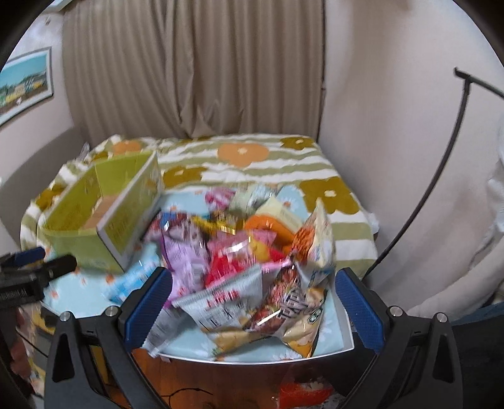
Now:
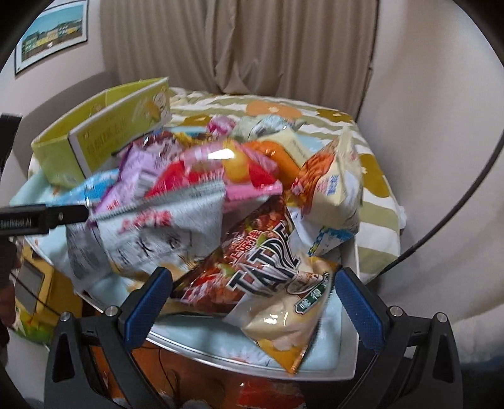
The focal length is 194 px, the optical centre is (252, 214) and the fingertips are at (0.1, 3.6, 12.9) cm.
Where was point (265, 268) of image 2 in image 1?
[294, 304]
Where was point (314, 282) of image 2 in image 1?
[317, 306]
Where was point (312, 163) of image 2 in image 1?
[302, 236]
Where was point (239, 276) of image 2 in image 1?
[282, 311]
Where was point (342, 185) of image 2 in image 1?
[323, 252]
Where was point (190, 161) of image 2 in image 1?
[230, 254]
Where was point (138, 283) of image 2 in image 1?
[223, 334]
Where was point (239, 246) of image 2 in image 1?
[276, 294]
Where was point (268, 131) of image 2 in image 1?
[259, 202]
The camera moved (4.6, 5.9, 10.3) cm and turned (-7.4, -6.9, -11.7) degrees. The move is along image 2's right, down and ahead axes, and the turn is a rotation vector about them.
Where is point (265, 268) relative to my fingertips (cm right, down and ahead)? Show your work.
Match in image 1: (294, 304)
Lens distortion: too large to triangulate
Depth: about 11.1 cm
Right of the camera = (x - centre x) * depth / focal length = (265 - 252) * 11.1 / 194 = 0.7 cm
Down from the camera = (y - centre y) * depth / focal length = (268 - 214) * 11.1 / 194 = 3.1 cm
Offset = (right, down, depth) - fingertips = (0.7, 3.1, 11.1) - (0.1, 3.6, 12.9) = (0.6, -0.5, -1.8) cm
Is that point where the fingertips would close? yes
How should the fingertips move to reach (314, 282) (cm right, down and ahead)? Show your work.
Match in image 1: (317, 306)
Lens distortion: too large to triangulate
Depth: about 11.9 cm
Right of the camera: about 4.1 cm
Down from the camera: about 4.5 cm
Offset = (right, down, depth) - fingertips = (4.1, 4.5, 11.9) - (0.1, 3.6, 12.9) = (4.0, 0.9, -1.0) cm
Is that point where the fingertips would close? maybe
